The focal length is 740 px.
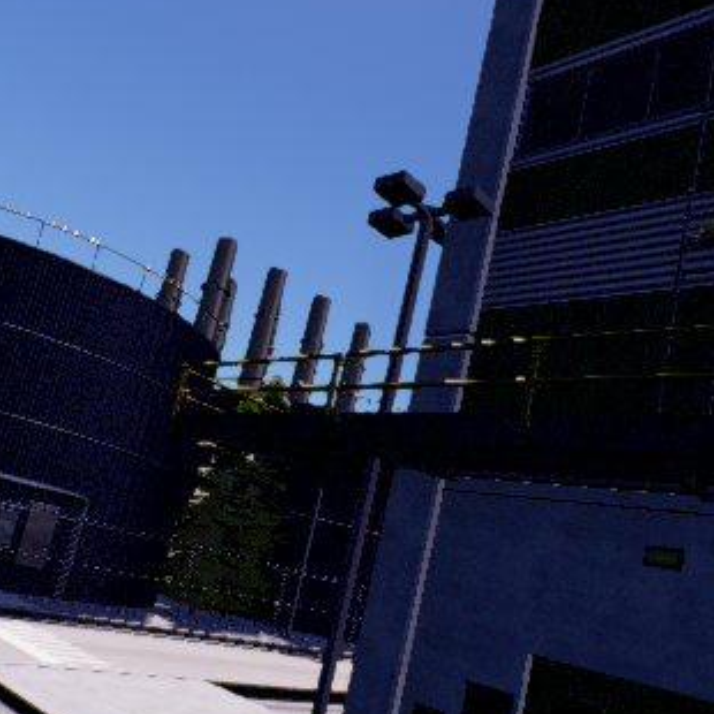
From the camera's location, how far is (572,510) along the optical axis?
10750 millimetres

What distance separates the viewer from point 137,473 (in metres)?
29.1

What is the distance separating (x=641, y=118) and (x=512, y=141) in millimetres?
2279

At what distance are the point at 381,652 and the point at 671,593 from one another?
4.59 metres

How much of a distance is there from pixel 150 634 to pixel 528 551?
16.1 m

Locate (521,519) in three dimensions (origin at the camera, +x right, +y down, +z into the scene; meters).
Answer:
(2.48, 2.54, 11.20)

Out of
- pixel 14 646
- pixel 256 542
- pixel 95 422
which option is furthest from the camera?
pixel 256 542

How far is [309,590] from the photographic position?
125ft

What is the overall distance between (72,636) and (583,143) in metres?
16.9

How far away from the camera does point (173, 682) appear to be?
47.1 feet

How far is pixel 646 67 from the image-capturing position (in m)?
13.2

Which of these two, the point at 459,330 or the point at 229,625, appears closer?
the point at 459,330

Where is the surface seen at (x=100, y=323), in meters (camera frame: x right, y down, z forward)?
(-9.91, -1.14, 28.05)

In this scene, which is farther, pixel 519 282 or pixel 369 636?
pixel 519 282

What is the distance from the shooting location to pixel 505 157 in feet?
46.2

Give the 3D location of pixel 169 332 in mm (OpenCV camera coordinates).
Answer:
(-7911, -846, 30653)

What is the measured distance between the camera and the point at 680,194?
11.7m

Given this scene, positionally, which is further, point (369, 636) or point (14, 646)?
point (14, 646)

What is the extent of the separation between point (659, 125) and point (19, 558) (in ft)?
76.6

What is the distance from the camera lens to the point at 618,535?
33.4 feet

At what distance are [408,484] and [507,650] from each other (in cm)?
323

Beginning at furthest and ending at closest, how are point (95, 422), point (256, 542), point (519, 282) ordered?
point (256, 542)
point (95, 422)
point (519, 282)

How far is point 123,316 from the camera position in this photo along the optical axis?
2876 cm
